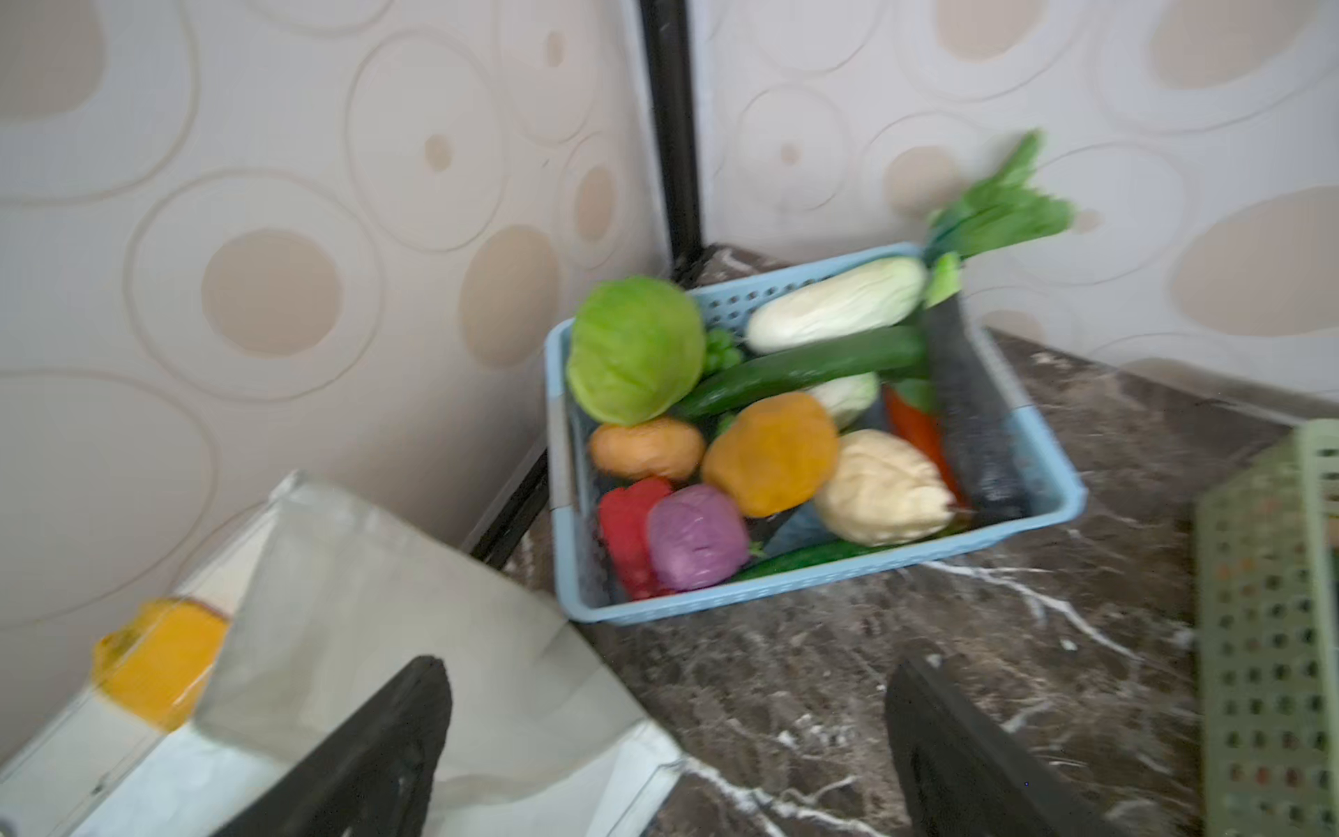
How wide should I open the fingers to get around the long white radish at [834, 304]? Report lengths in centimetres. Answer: around 4.2 cm
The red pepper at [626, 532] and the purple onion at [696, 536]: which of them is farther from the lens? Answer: the red pepper
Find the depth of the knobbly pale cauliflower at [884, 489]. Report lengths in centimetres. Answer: around 27.9 cm
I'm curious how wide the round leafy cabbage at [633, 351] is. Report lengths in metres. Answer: around 0.091 m
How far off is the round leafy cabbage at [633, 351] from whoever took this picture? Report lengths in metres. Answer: around 0.281 m
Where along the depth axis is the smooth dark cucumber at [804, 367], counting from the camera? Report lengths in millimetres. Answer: around 327 mm
